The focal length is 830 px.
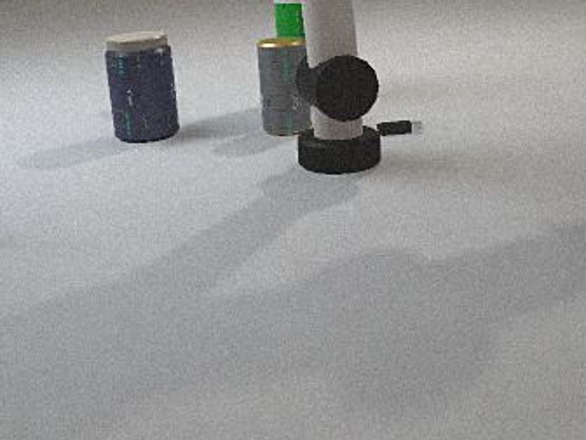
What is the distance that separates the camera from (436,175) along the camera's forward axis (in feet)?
2.942

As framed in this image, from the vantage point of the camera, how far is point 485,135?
1.032 m

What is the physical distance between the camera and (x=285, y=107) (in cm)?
107.3

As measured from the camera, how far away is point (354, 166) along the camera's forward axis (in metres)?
0.916

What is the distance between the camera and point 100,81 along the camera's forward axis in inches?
61.34

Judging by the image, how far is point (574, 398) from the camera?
1.632 feet

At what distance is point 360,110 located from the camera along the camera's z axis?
0.905 meters

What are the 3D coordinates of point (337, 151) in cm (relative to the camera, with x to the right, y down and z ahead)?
(4.8, -7.6, 90.8)

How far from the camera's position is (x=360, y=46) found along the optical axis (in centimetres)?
173.7

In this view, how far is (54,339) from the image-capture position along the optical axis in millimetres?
598
